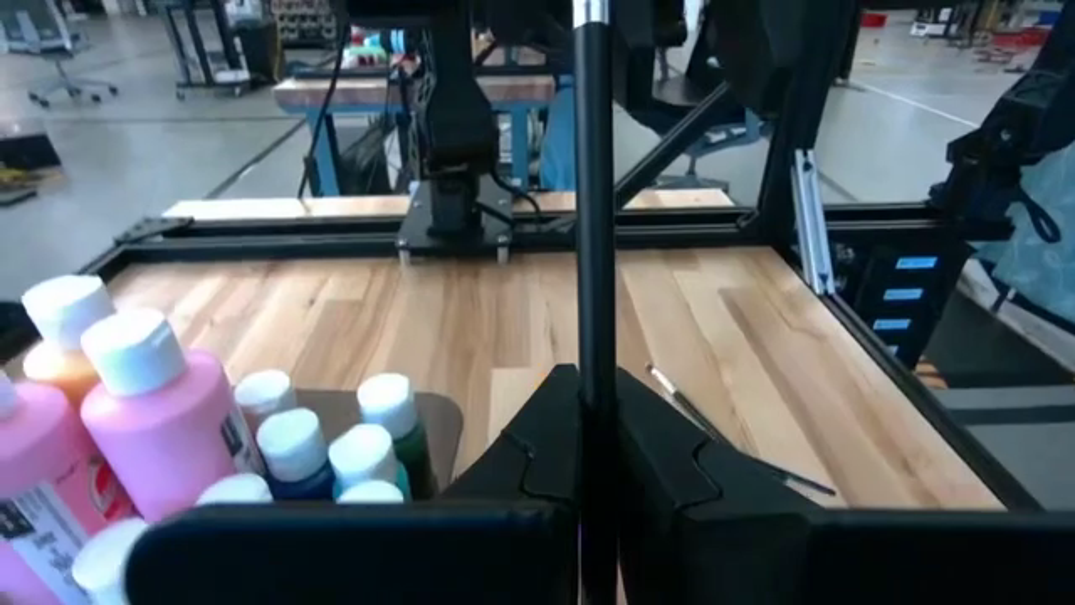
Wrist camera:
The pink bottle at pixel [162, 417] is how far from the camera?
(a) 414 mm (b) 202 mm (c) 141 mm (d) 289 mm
b
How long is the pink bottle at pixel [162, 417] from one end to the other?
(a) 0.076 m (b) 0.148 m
a
